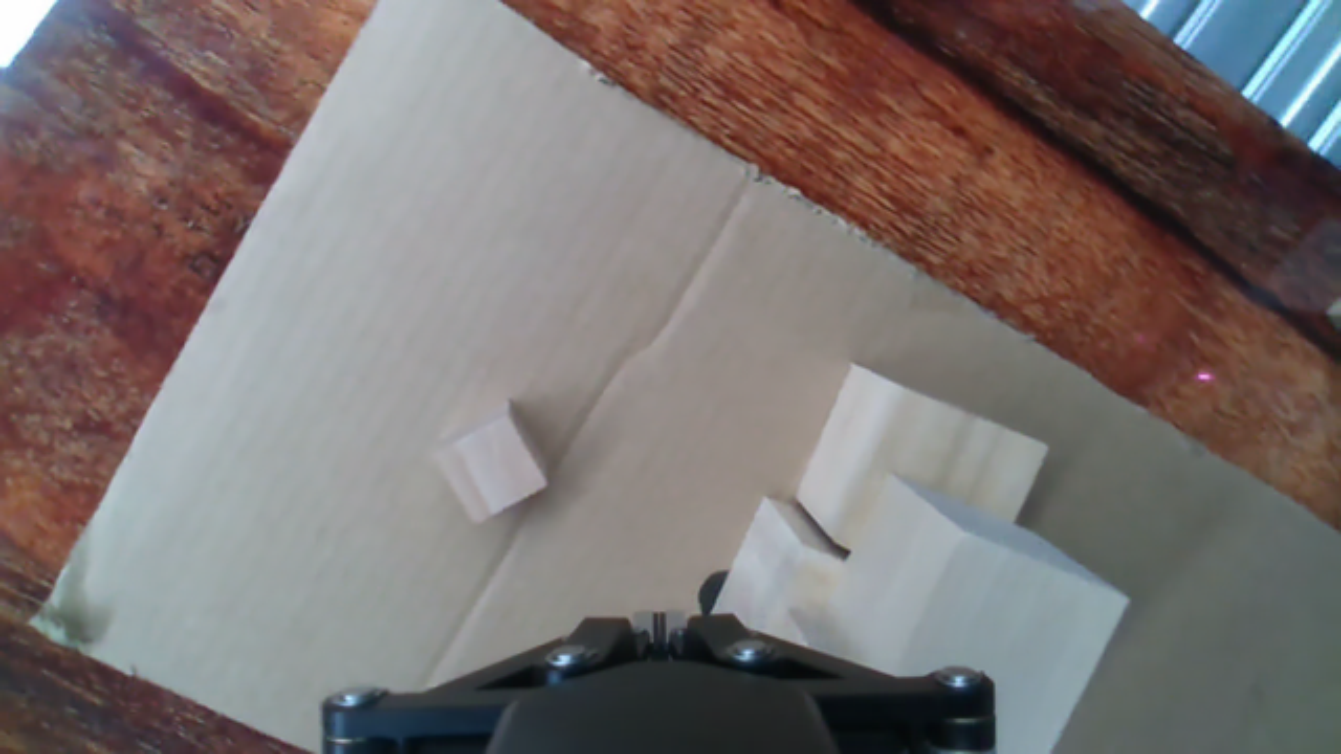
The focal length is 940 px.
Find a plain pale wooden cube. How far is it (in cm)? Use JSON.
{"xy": [487, 457], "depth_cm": 34.0}
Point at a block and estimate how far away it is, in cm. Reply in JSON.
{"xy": [960, 593], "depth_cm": 27.8}
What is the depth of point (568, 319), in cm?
36.6
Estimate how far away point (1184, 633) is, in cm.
42.8
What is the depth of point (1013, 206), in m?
0.392
